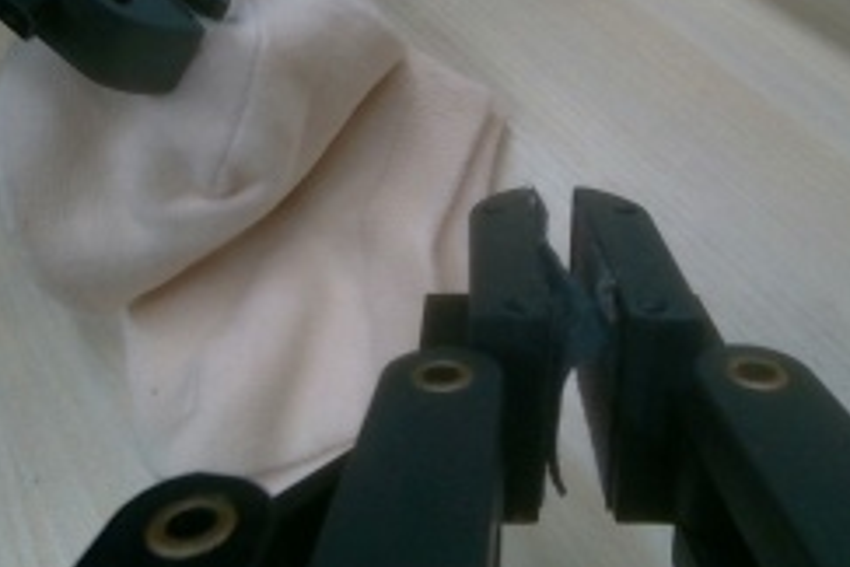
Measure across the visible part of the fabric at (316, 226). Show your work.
True span ≈ 9.3 cm
Opposite edges: (46, 288), (483, 189)
Apparent span = √((483 - 46)² + (288 - 189)²) = 448 px
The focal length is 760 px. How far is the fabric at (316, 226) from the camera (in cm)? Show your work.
Distance from the camera = focal length × true span / apparent span = 760 × 9.3 / 448 = 15.8 cm
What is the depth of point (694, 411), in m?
0.067
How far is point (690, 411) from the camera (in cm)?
6.8
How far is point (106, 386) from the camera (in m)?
0.164
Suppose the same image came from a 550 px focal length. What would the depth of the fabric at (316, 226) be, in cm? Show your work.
Distance from the camera = focal length × true span / apparent span = 550 × 9.3 / 448 = 11.4 cm
